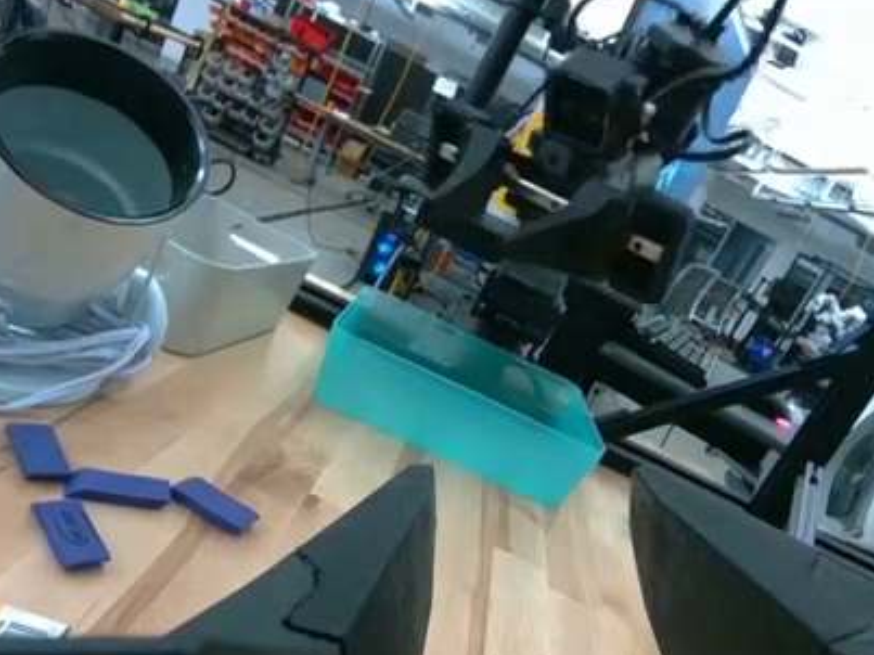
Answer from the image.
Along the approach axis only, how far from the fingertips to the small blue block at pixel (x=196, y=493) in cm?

Still 21.7 cm.

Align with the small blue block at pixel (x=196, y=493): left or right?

Left, I think.

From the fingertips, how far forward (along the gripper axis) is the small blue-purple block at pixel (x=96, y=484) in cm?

19.1 cm ahead.

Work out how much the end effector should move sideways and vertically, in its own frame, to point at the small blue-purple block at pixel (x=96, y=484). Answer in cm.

Go 18.5 cm left and 10.6 cm down.

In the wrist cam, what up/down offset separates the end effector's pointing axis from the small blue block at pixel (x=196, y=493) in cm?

About 12.5 cm down.

